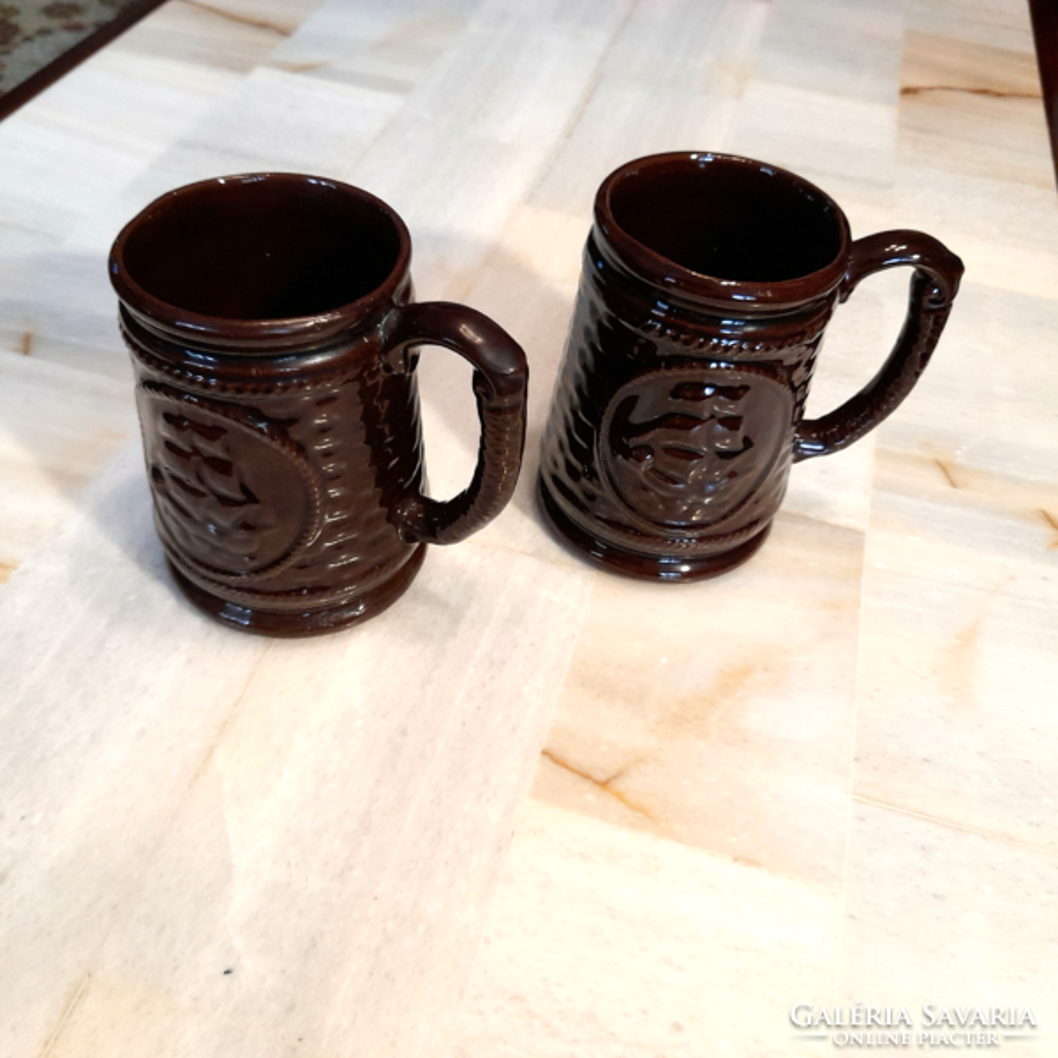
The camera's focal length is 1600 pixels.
[INFO] object width the glazed brown mug near (x=297, y=399): 12.0cm.
[INFO] width of the mug handle near (x=491, y=413): 4.2cm.
[INFO] real length of the mug rim near (x=253, y=327): 8.4cm.
[INFO] shallower of the mug rim near (x=253, y=327) and the mug base near (x=305, y=618): The mug rim.
